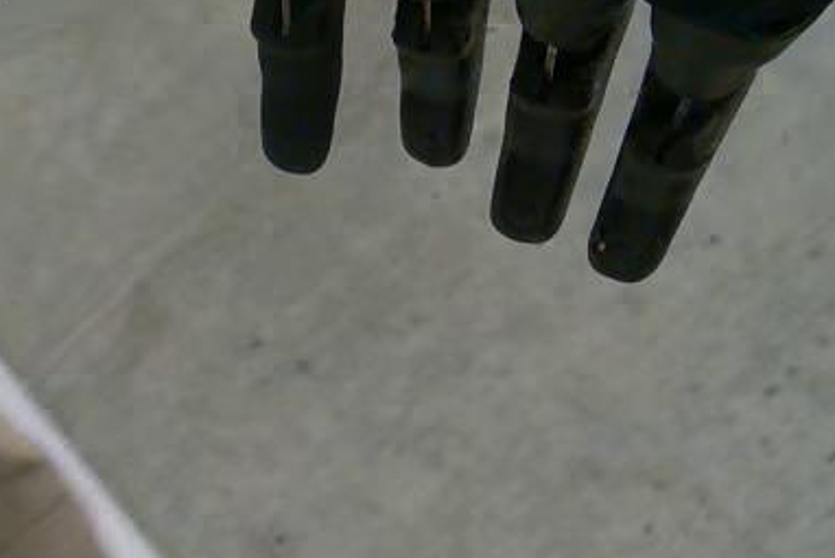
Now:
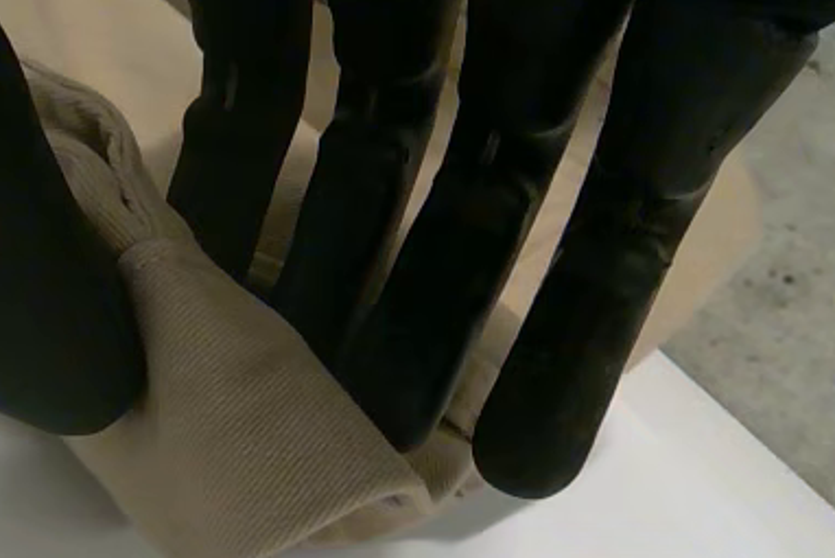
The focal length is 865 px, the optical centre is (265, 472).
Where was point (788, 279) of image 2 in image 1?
[281, 538]
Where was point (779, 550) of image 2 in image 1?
out of view
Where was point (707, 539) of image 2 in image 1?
out of view
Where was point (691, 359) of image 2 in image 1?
out of view
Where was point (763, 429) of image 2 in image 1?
out of view
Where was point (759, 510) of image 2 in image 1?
out of view
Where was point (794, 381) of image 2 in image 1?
out of view
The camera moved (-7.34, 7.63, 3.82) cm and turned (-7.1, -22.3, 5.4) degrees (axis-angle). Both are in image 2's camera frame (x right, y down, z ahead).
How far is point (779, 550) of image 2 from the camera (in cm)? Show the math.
Same point in image 1: out of view, so can't triangulate
Depth by eye ~ 42.9 cm
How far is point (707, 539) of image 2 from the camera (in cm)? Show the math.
Same point in image 1: out of view, so can't triangulate
Depth by eye ~ 39.9 cm
